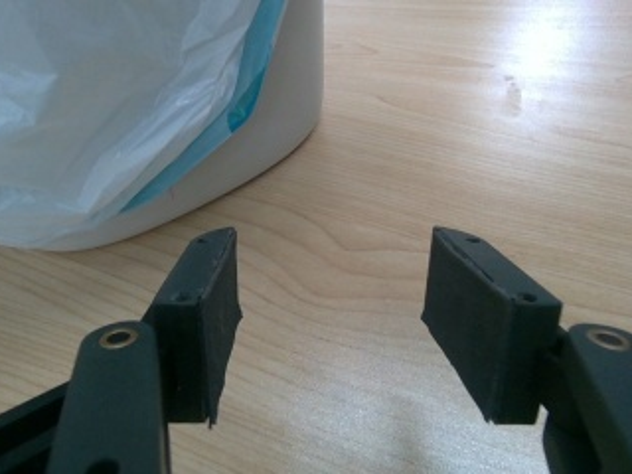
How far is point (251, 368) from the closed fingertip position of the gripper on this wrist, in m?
0.060

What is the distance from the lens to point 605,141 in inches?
8.30

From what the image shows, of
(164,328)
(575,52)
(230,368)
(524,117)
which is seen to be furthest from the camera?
(575,52)

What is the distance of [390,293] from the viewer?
0.544 ft

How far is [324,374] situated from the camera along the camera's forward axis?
5.81 inches

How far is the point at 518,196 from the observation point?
7.57 inches

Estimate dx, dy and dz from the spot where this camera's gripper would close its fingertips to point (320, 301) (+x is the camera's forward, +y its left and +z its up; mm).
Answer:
(52, 2, -18)

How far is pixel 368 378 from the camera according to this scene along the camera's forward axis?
146 mm

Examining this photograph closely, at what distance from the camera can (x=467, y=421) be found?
0.136 metres

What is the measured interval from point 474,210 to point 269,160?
0.316 feet

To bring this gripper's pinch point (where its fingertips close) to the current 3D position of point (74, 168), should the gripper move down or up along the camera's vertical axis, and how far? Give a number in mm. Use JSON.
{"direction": "up", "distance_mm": 27}

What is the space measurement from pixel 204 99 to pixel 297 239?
0.073 meters

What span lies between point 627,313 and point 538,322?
0.112m

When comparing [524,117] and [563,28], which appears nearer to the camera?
[524,117]

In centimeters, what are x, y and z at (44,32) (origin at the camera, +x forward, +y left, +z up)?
(9.9, 6.5, 4.9)

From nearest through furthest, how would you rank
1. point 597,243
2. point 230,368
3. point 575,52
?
point 230,368 → point 597,243 → point 575,52

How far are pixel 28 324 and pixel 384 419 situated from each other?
0.141m

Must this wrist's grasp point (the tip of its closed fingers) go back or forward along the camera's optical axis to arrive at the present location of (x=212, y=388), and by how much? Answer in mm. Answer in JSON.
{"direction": "back", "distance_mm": 37}

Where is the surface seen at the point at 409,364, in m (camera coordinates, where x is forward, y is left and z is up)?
(0.148, -0.032, -0.043)

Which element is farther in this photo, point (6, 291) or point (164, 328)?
point (6, 291)

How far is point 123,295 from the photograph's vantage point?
0.565 ft

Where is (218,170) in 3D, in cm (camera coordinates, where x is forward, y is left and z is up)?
(19.1, 4.4, 3.0)

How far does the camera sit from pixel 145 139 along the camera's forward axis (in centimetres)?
13.1

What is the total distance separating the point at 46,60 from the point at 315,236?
0.376ft

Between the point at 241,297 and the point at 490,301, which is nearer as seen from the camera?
the point at 490,301

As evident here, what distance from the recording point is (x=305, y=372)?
5.84 inches

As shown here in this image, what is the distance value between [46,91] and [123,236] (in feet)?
0.293
